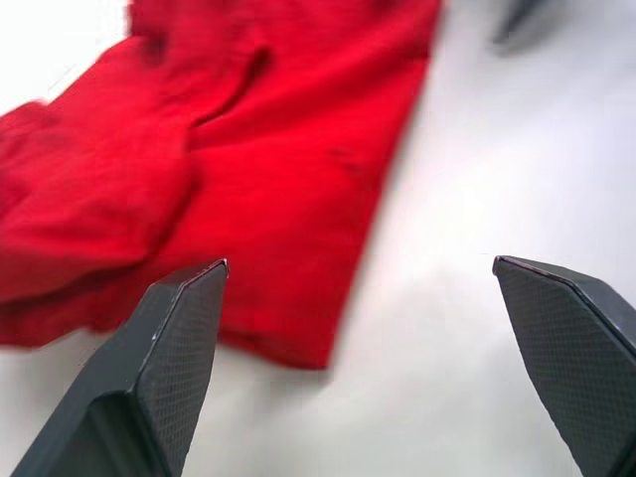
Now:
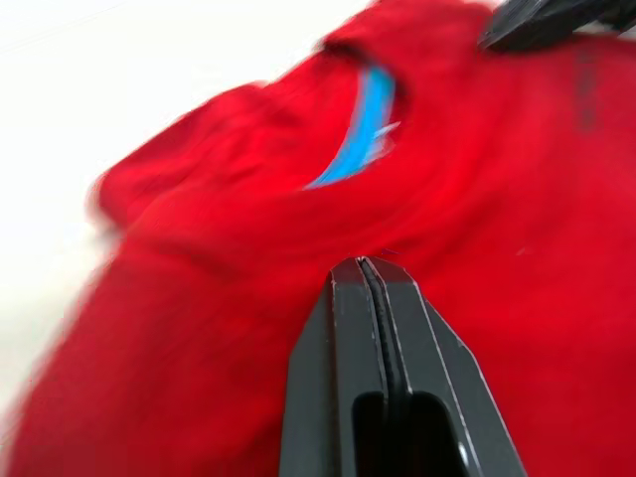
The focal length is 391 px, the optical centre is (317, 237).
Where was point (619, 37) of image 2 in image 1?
out of view
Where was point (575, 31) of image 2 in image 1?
out of view
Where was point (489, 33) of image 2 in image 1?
out of view
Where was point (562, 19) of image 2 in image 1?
out of view
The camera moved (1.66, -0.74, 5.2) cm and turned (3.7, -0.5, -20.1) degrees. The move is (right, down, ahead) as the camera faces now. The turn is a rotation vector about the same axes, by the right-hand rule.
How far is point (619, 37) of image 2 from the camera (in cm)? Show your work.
Match in image 1: out of view, so can't triangulate
Depth: about 17.7 cm
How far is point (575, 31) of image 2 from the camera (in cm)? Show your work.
Match in image 1: out of view, so can't triangulate
Depth: about 17.5 cm
